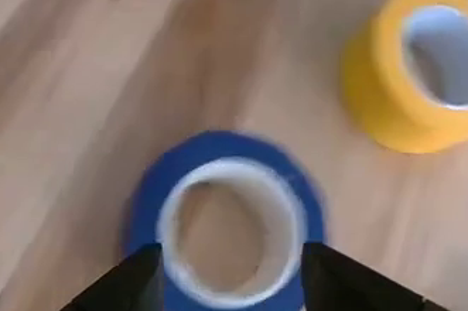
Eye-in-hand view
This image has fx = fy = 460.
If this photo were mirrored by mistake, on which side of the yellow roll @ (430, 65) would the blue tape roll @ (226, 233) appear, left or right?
right
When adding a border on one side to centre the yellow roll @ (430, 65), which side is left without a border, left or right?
left
